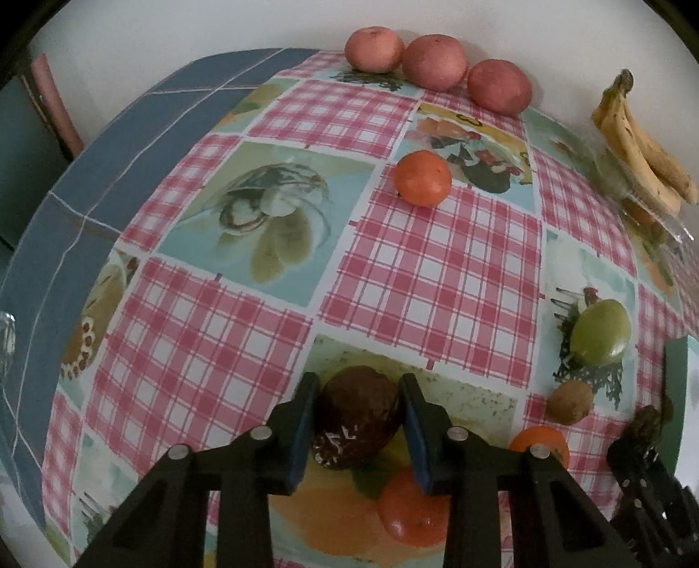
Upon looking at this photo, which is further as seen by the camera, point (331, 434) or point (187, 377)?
point (187, 377)

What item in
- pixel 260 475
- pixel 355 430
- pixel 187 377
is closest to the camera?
pixel 260 475

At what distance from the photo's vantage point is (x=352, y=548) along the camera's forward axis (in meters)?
0.089

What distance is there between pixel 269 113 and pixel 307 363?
0.224m

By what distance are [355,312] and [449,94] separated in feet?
0.945

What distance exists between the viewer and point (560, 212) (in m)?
0.177

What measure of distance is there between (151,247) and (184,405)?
0.358 ft

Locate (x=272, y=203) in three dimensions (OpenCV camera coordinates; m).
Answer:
(-0.049, -0.052, 0.171)

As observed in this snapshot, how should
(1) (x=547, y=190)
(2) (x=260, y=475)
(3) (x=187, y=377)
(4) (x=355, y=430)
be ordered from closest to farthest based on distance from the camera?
1. (2) (x=260, y=475)
2. (4) (x=355, y=430)
3. (3) (x=187, y=377)
4. (1) (x=547, y=190)

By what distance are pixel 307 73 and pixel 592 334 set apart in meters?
0.370

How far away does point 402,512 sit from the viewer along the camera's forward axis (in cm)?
7.9

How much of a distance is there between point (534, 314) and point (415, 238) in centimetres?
8.8

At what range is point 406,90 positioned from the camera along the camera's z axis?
251mm

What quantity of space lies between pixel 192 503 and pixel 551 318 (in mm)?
198

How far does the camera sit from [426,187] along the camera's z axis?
0.495 ft

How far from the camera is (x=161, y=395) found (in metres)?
0.117

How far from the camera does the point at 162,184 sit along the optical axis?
0.184m

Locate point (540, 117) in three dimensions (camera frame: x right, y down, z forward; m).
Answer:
(0.255, -0.233, 0.264)

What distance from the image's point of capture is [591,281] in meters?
0.152

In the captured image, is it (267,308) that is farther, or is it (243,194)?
(243,194)

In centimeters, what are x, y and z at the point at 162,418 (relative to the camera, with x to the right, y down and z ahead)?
(-10.1, 6.9, 11.2)

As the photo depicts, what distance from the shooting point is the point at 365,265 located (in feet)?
0.502

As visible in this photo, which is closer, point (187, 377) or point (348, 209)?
point (187, 377)
